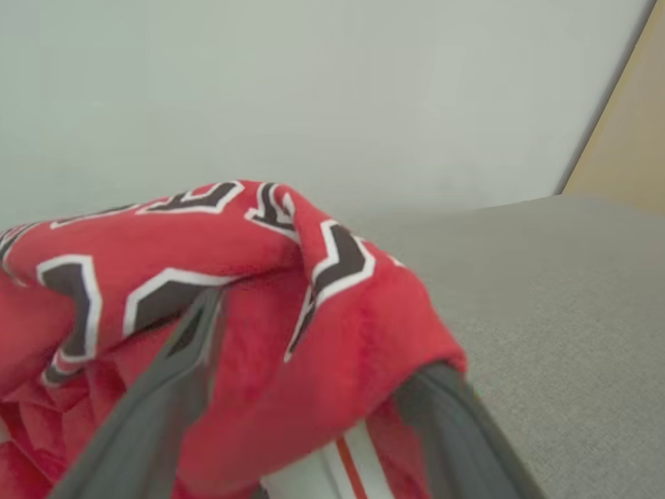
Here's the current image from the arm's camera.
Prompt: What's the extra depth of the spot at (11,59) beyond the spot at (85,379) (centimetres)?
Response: Approximately 26.0 centimeters.

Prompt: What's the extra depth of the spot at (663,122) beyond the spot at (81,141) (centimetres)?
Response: Approximately 42.8 centimeters.

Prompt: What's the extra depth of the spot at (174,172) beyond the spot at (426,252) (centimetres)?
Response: Approximately 13.0 centimeters.

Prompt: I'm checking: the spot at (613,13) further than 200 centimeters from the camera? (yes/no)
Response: No.

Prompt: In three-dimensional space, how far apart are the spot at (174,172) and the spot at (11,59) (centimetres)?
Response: Approximately 20.5 centimeters.

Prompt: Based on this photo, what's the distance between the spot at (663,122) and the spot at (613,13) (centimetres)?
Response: Approximately 24.6 centimeters.

